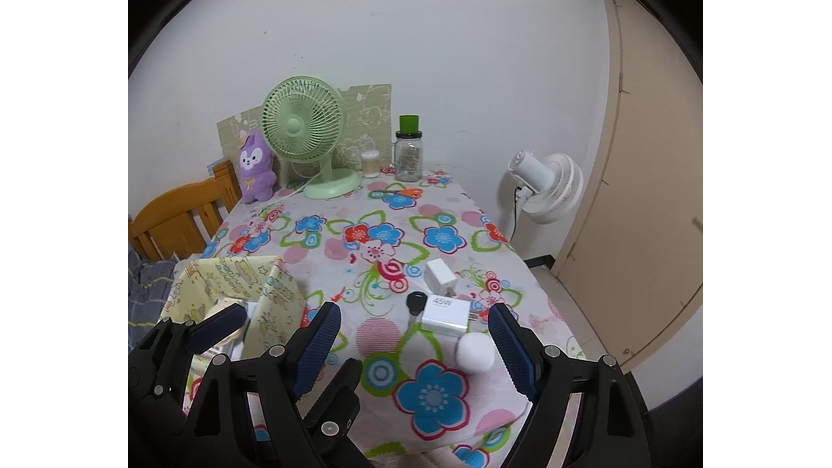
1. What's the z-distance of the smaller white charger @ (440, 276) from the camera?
29.1 centimetres
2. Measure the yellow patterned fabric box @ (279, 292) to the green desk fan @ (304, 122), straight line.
35.5 centimetres
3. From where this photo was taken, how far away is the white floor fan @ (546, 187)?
64.5 centimetres
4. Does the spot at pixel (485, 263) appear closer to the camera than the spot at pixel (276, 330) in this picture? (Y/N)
N
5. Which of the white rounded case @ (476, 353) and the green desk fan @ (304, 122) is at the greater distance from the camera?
the green desk fan
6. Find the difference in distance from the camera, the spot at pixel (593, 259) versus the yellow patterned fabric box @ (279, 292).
71.7 centimetres
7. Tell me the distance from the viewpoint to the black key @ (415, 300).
30.0 centimetres
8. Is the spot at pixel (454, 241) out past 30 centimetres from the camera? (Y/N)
Y
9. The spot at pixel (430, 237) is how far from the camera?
41.2 centimetres
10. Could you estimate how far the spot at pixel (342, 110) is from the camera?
38.5 centimetres
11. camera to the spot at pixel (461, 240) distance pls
40.7 centimetres
